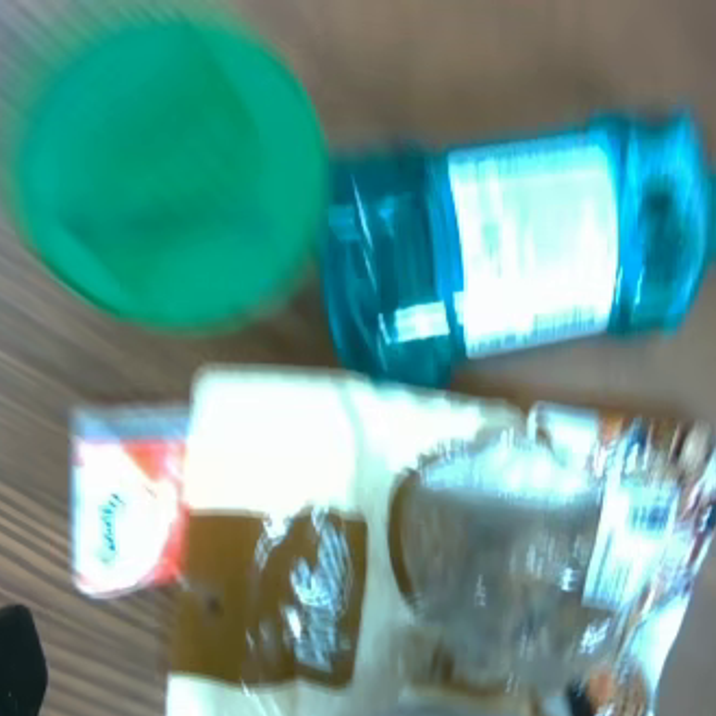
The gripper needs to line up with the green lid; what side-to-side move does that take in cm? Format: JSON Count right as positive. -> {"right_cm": -4.9}
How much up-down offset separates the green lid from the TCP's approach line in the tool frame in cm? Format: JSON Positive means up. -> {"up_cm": 4.8}
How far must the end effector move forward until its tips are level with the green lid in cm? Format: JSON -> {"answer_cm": 8.2}
